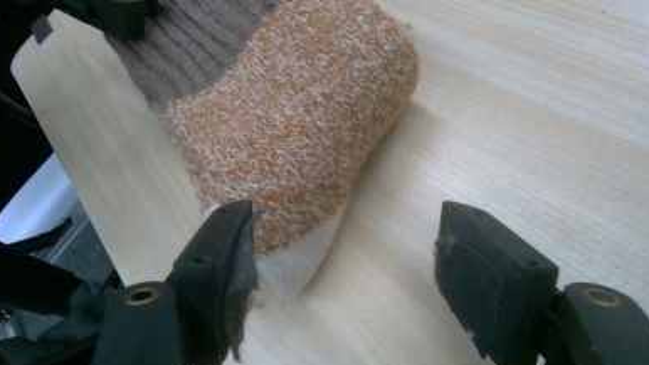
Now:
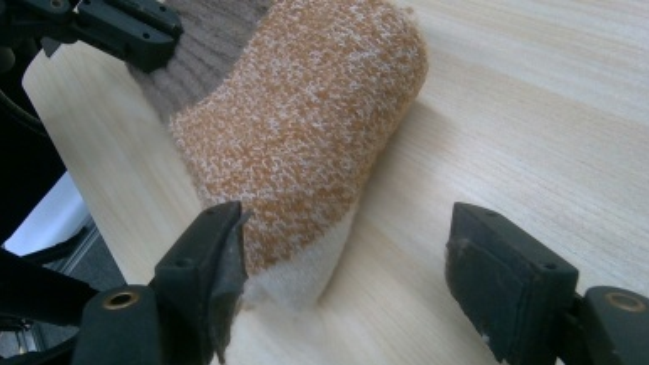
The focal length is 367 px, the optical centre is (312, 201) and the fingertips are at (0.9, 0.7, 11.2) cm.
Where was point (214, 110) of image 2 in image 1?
[217, 101]
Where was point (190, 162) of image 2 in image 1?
[193, 150]
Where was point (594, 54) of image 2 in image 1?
[562, 63]
